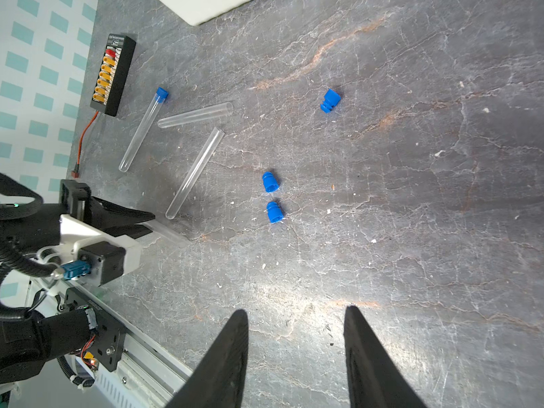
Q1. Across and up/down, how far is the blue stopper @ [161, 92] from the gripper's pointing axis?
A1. 22.1 centimeters to the left / 6.4 centimeters up

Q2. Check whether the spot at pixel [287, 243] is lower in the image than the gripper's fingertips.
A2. no

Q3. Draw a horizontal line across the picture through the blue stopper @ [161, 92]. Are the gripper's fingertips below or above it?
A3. below

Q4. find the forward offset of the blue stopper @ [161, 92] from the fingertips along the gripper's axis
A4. 34.6 centimeters

